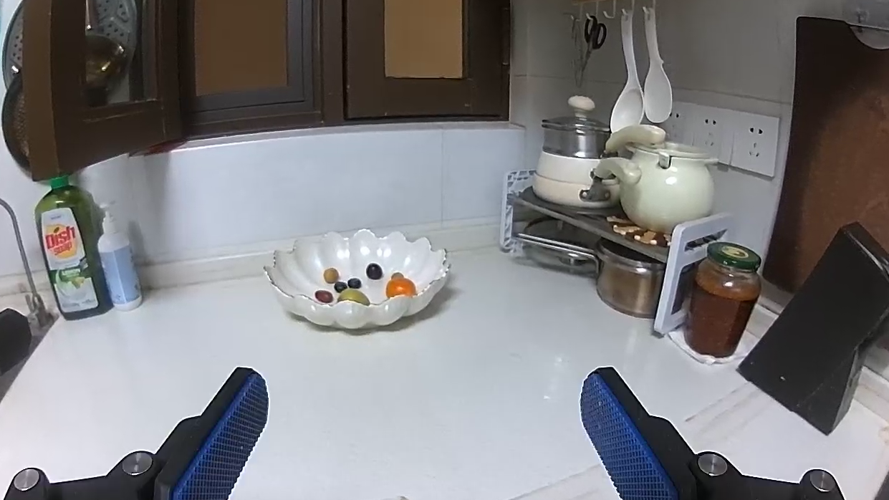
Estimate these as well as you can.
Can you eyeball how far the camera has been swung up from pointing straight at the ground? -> 69°.
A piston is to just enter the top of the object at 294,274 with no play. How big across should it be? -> 26.5 centimetres.
